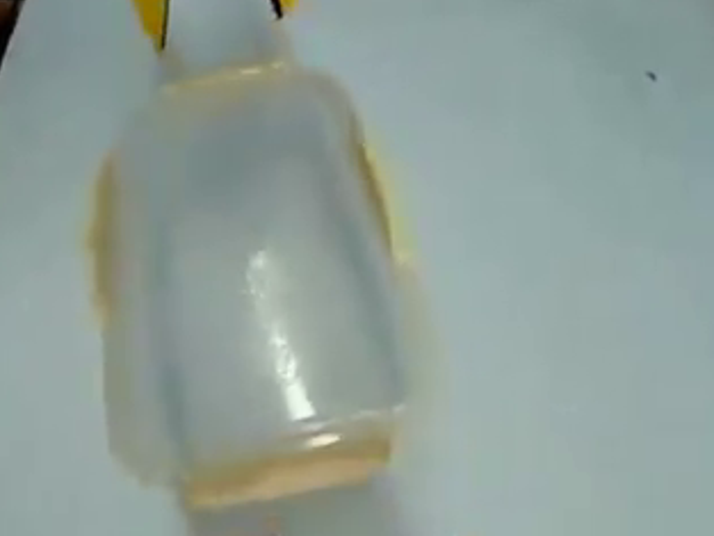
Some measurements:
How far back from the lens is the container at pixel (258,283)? ~0.239 m
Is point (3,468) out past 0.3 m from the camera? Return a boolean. false
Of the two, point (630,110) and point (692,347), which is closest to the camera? point (692,347)
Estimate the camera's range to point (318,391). ~0.212 m
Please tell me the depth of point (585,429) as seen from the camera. ~0.206 m
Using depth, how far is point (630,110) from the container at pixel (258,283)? ~0.326 m
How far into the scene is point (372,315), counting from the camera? ~0.232 m
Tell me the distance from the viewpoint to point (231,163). ~0.280 m
